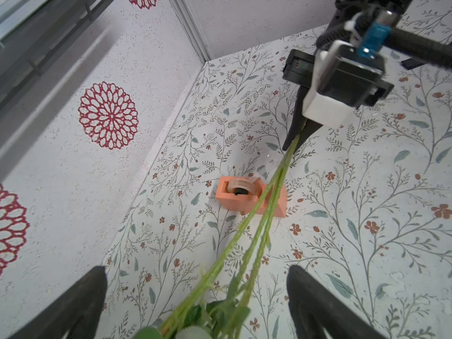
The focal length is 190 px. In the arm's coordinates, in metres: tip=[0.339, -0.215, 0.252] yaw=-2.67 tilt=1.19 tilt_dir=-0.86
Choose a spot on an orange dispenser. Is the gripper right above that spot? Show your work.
Orange dispenser: pixel (240, 202)
Where the gripper would land: (293, 305)
Error right in the image ≈ -0.042 m
Error up in the image ≈ 0.140 m
Image right, in the arm's axes = (cos(yaw), sin(yaw)) = (cos(-2.67), sin(-2.67)) = (-0.891, -0.454)
Image up, in the arm's axes = (-sin(yaw), cos(yaw)) = (0.454, -0.891)
Move = error right × image right + error up × image up = -0.042 × (-0.891, -0.454) + 0.140 × (0.454, -0.891) = (0.101, -0.106) m
Goal = tip + move = (0.339, -0.215) + (0.101, -0.106) = (0.440, -0.321) m
Length of the move = √(0.101² + (-0.106)²) = 0.146 m
Lined up (within 0.02 m)? 0.146 ≥ 0.02, so no
